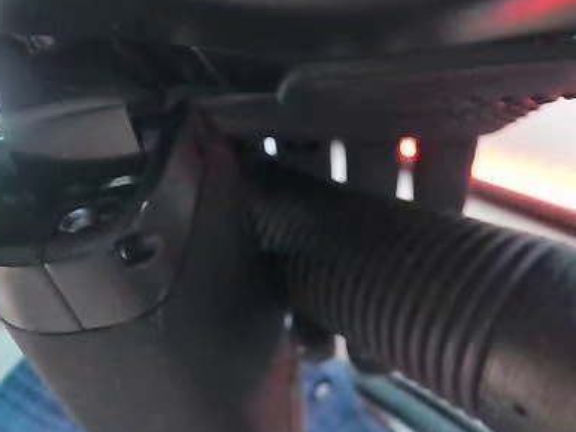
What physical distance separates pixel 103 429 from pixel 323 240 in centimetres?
4.5

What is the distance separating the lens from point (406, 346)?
2.46 inches

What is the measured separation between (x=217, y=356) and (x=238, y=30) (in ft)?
0.144

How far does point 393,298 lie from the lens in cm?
6.4

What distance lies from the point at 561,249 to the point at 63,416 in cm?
14.7

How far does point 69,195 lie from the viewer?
0.193 feet

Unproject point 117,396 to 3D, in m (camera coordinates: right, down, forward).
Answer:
(-0.025, 0.026, 0.063)

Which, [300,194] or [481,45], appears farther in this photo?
[300,194]

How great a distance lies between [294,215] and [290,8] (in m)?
0.038

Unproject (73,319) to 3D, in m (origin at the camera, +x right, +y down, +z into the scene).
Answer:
(-0.027, 0.013, 0.057)

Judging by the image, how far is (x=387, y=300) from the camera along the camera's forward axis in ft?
0.213

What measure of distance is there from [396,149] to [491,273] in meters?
0.047

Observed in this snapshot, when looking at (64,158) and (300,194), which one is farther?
(300,194)

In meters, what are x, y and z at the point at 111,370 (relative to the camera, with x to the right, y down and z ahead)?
(-0.025, 0.022, 0.061)

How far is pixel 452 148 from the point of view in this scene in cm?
10.5

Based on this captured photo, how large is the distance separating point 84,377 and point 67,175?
2.8 cm

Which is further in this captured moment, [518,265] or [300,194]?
[300,194]

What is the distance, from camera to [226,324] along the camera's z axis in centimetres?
6.7

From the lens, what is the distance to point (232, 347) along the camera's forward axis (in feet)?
0.226

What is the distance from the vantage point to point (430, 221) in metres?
0.069

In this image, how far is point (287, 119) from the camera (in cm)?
6.4
